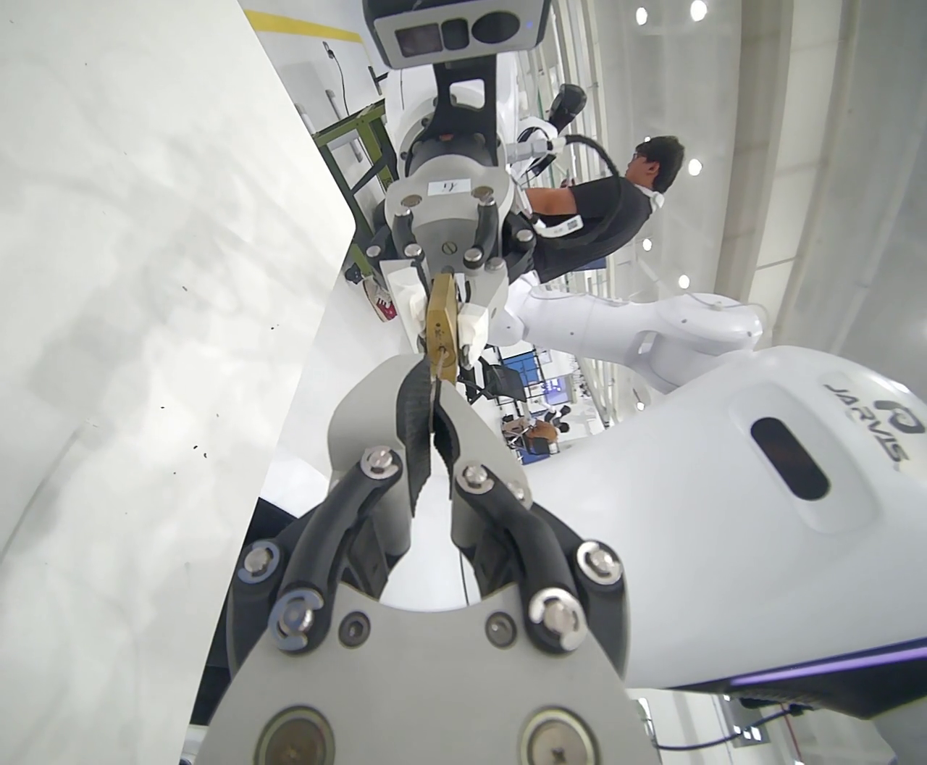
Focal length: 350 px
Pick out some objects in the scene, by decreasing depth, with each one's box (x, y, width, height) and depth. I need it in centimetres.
- blue monitor screen: [542, 377, 28, 29], 540.3 cm
- red shoe: [363, 276, 34, 46], 236.0 cm
- green metal frame: [313, 100, 84, 176], 149.6 cm

